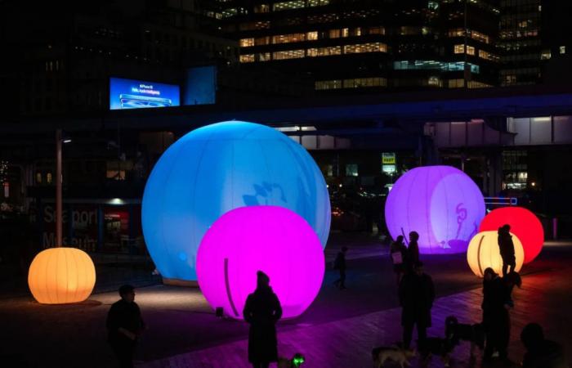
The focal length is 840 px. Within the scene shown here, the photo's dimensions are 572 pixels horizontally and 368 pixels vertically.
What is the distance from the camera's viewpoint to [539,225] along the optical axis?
89.7 feet

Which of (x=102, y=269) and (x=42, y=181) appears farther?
(x=42, y=181)

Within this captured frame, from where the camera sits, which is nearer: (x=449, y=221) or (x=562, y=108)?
(x=449, y=221)

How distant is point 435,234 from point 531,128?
17.0 metres

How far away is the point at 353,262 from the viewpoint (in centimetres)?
2909

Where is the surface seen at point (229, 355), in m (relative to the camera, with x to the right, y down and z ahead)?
(-0.94, 2.82, 13.91)

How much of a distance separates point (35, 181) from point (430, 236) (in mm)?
46556

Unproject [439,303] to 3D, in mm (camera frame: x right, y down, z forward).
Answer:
(3513, 2745, 19359)

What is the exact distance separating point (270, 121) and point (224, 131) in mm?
24632

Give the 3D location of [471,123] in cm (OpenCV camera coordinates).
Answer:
(1031, -333, 4681)

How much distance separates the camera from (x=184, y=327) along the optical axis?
16562 millimetres

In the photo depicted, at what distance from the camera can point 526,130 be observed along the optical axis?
45.2 meters

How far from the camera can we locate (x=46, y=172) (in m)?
79.5

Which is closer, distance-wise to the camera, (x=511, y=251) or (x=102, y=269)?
(x=511, y=251)

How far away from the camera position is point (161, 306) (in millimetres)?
19281

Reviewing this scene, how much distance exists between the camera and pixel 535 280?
23625 millimetres

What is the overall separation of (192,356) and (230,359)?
0.68 m

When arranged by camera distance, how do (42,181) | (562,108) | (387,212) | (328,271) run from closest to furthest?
(328,271) → (387,212) → (562,108) → (42,181)

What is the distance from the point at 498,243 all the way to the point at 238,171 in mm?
6933

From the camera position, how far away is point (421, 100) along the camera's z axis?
41.8 metres

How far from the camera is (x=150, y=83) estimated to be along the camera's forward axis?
7312cm

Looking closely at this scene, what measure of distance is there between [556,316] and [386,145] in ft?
118

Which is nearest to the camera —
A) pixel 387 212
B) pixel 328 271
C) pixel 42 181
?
pixel 328 271
